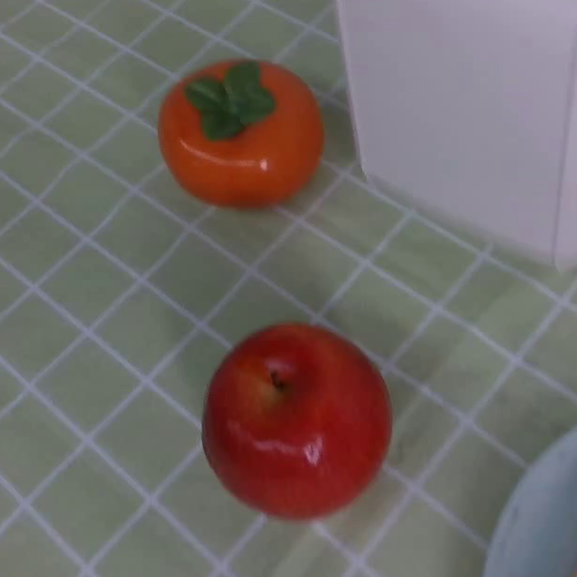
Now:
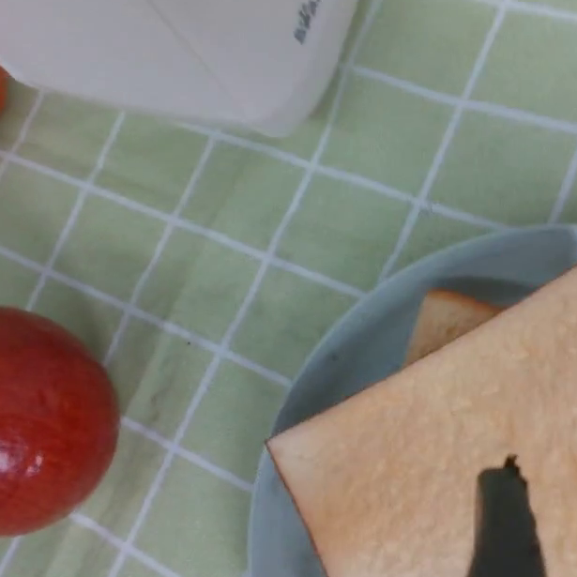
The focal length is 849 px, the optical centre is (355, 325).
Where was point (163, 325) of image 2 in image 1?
[419, 386]
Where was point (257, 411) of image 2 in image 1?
[490, 477]
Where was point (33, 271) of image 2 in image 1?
[305, 314]
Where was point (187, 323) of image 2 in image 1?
[440, 390]
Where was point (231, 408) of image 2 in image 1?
[467, 467]
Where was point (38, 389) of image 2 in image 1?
[367, 404]
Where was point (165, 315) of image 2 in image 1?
[422, 379]
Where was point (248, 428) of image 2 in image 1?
[479, 489]
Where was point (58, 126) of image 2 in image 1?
[347, 211]
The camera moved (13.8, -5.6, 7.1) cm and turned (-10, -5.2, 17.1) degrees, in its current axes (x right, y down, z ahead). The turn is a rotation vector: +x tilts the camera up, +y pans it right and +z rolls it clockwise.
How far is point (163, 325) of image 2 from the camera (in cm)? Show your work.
In image 1: (419, 386)
Lens distortion: small
Without the rotation = (419, 386) rotated by (10, 5.2, -17.1) degrees = (490, 206)
Parallax in x = 490 - 163 = 327 px
Pixels from centre = 490 - 355 = 135 px
Depth = (focal length * move right - pixels from centre * move ahead) / parallax = (849 * 13.8 - 135 * 7.1) / 327 = (11716.2 - 958.5) / 327 = 10757.7 / 327 = 32.9 cm
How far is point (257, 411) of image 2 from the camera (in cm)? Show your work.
In image 1: (490, 477)
Lens distortion: small
Without the rotation = (490, 477) rotated by (10, 5.2, -17.1) degrees = (585, 273)
Parallax in x = 585 - 257 = 328 px
Pixels from centre = 585 - 355 = 230 px
Depth = (focal length * move right - pixels from centre * move ahead) / parallax = (849 * 13.8 - 230 * 7.1) / 328 = (11716.2 - 1633) / 328 = 10083.2 / 328 = 30.7 cm
